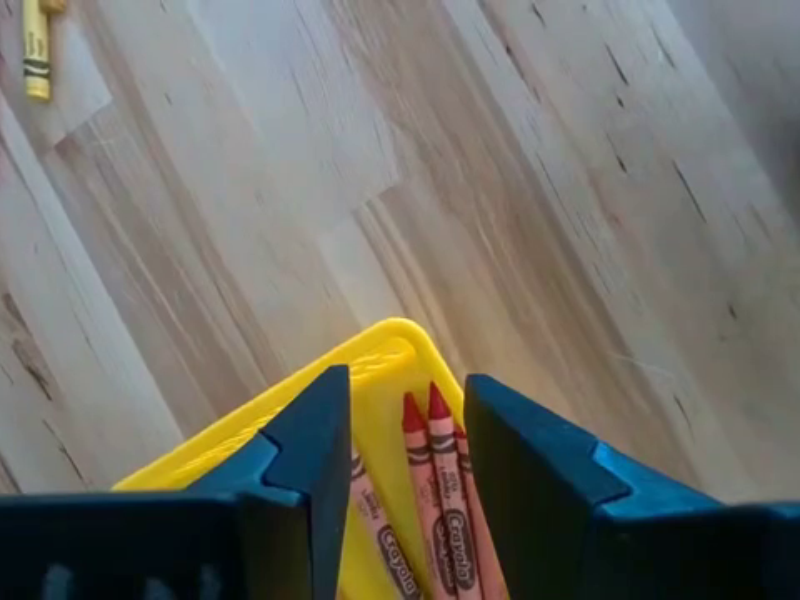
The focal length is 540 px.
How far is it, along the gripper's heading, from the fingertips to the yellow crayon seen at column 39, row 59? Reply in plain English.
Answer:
Approx. 13.4cm.
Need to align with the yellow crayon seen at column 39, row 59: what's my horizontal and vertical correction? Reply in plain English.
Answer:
About 14.0cm left and 7.0cm up.
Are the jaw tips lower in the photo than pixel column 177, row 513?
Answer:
No.
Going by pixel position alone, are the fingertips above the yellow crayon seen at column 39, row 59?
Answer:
No.
